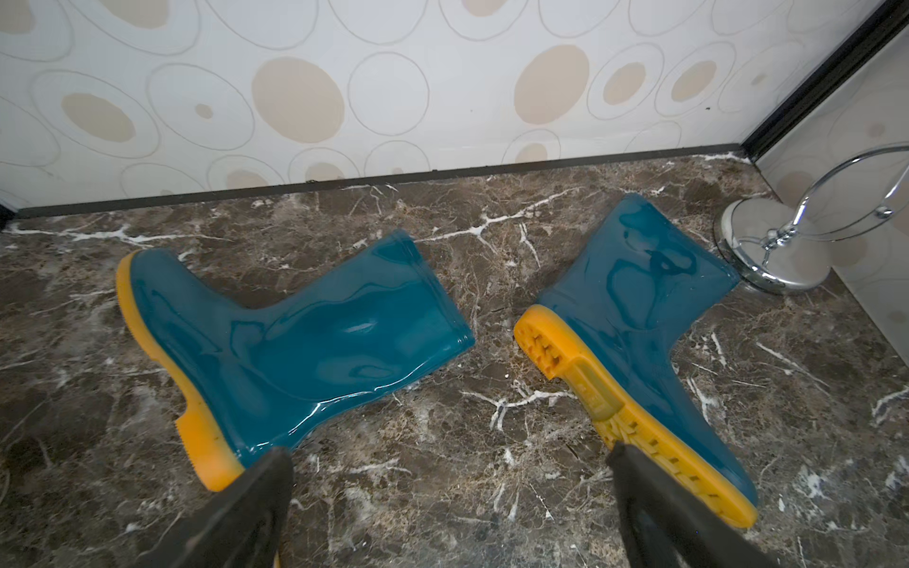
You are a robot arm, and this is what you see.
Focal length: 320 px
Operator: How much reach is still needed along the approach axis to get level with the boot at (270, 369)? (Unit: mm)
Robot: around 173 millimetres
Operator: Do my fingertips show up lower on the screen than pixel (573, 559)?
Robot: no
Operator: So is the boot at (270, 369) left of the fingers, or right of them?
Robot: left
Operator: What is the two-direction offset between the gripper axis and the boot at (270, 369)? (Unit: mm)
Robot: left: 171 millimetres, down: 117 millimetres
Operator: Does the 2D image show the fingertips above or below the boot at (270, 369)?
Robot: below
